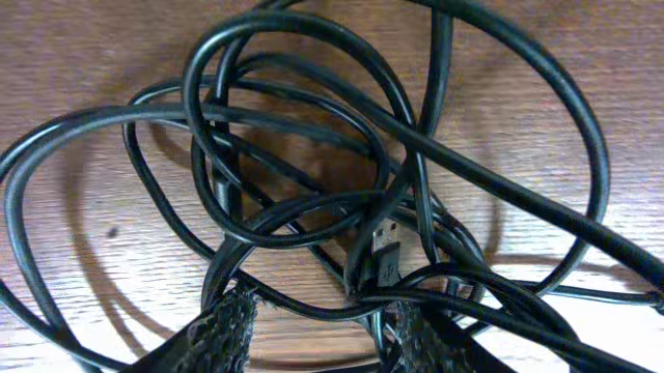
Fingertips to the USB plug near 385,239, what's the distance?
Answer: ~28 millimetres
